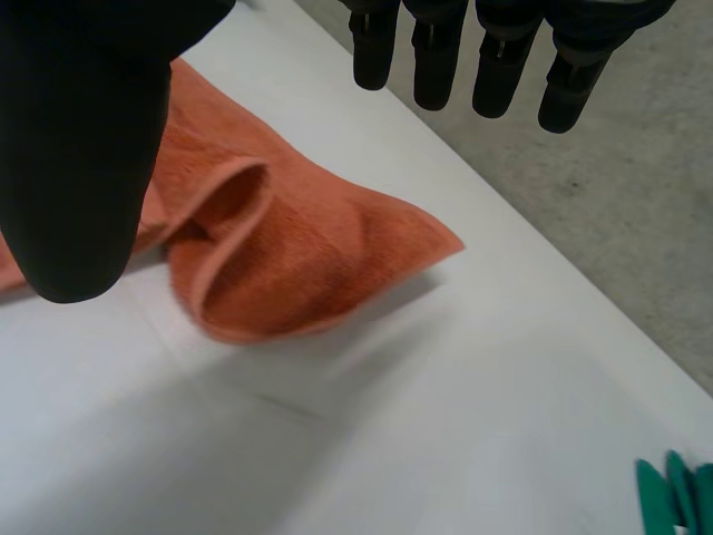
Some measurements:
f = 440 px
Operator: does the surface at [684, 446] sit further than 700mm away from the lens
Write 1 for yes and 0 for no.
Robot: 0
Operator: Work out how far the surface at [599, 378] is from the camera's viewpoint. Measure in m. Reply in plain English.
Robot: In camera coordinates, the surface at [599, 378] has a depth of 0.414m.
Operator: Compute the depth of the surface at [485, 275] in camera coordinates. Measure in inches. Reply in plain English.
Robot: In this image, the depth of the surface at [485, 275] is roughly 16.9in.
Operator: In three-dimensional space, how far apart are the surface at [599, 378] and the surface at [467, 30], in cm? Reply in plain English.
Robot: The surface at [599, 378] and the surface at [467, 30] are 48.9cm apart.
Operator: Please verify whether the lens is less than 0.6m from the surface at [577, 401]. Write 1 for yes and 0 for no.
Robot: 1
